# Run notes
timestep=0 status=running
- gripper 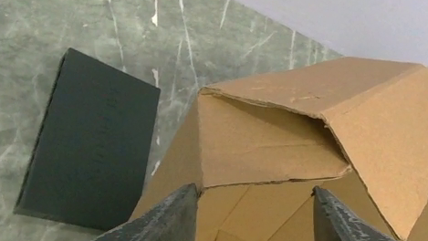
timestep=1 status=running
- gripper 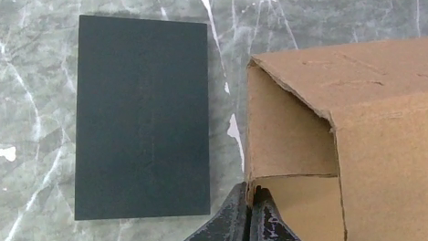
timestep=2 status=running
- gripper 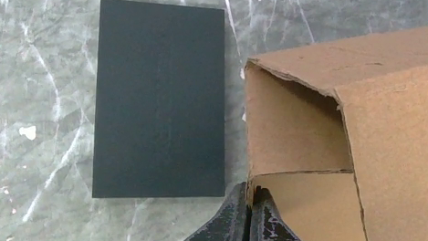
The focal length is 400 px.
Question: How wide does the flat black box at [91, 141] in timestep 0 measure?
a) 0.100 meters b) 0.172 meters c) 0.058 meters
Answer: a

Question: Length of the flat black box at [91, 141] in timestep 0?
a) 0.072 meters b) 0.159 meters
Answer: b

